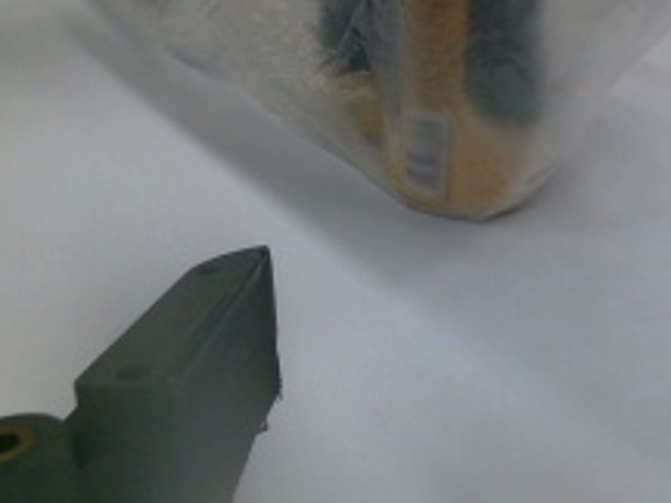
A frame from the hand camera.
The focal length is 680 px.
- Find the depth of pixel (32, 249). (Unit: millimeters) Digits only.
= 257
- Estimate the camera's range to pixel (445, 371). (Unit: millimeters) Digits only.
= 195
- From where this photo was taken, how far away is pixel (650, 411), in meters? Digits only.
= 0.176
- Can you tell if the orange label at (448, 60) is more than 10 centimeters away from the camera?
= yes
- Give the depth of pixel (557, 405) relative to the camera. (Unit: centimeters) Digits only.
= 18.1
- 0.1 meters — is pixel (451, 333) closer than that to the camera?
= no
